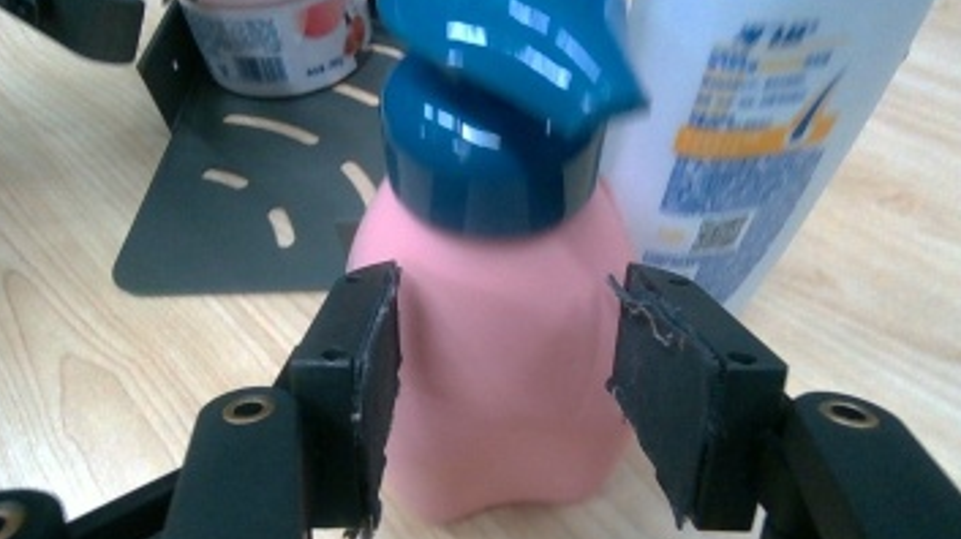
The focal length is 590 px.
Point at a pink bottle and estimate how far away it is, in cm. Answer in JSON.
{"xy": [494, 219], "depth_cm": 8.5}
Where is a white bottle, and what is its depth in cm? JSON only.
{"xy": [771, 39], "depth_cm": 10.8}
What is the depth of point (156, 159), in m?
0.285
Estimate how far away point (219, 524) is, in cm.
5.2
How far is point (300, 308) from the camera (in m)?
0.228
